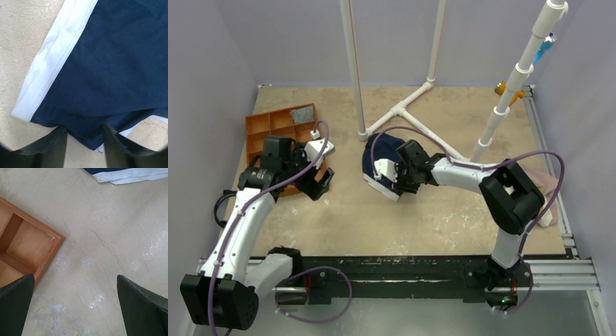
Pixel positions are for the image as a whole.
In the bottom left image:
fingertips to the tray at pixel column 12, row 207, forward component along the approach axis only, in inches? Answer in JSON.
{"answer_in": 5.5}
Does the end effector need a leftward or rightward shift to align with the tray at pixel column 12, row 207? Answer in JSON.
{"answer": "left"}
